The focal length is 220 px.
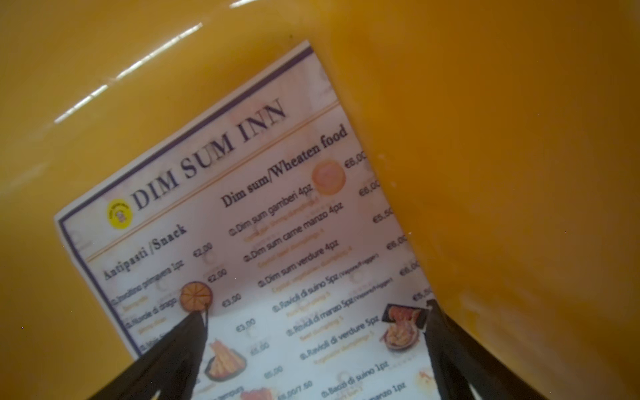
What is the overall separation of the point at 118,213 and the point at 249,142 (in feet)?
0.217

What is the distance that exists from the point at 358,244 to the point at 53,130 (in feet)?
0.440

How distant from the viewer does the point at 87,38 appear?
8.7 cm

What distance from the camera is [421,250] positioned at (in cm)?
9.5

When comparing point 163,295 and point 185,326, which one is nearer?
point 185,326

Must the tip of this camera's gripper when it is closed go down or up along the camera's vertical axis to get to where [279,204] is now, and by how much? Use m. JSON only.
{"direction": "up", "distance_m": 0.047}

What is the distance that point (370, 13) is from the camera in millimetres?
85

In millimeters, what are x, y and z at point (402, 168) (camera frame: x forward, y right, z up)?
(92, 36, 11)

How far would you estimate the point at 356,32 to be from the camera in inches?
3.39

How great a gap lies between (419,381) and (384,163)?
9.3cm

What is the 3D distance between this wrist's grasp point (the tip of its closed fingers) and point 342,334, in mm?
15

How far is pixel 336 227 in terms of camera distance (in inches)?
3.73

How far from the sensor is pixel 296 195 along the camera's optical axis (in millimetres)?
94

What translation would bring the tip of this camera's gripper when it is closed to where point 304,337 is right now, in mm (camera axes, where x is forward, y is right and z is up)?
(7, -5, -10)

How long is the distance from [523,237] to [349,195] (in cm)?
7.3

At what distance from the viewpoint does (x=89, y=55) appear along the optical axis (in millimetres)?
88

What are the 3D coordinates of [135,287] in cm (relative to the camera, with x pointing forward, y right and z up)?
(10.3, -8.2, -3.9)

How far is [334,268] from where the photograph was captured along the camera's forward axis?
9.7cm

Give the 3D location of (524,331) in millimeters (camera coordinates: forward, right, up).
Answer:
(97, 91, -55)

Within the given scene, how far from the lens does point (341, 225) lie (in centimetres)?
9.5

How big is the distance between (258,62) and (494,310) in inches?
5.43

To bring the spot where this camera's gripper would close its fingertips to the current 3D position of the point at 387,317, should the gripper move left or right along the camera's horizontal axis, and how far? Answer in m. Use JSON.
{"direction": "right", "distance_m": 0.032}

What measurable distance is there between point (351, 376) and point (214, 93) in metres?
0.130
